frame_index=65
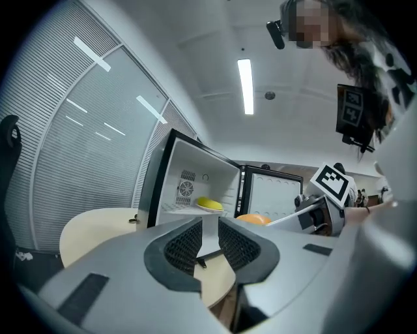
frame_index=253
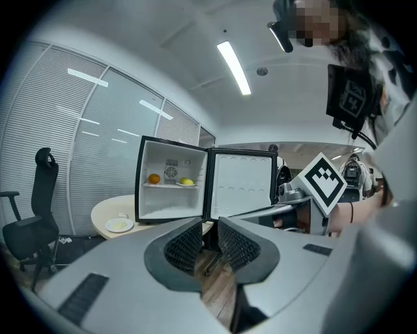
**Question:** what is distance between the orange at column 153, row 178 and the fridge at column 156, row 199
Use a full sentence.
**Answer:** The actual distance between the orange at column 153, row 178 and the fridge at column 156, row 199 is close to 0.18 metres.

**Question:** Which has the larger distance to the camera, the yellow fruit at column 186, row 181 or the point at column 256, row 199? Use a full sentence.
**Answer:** Of the yellow fruit at column 186, row 181 and the point at column 256, row 199, the more remote from the camera is the yellow fruit at column 186, row 181.

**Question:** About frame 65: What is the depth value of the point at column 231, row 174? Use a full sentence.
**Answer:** The camera depth at the point at column 231, row 174 is 0.53 metres.

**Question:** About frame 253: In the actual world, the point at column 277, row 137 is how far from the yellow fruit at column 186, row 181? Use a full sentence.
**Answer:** The vector from the point at column 277, row 137 to the yellow fruit at column 186, row 181 has a length of 2.62 metres.

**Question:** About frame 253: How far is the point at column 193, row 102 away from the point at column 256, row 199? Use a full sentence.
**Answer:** The Euclidean distance from the point at column 193, row 102 to the point at column 256, row 199 measures 2.57 metres.

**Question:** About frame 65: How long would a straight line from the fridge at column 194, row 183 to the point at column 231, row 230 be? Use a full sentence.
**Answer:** Measured point to point, the fridge at column 194, row 183 and the point at column 231, row 230 are 0.49 metres apart.

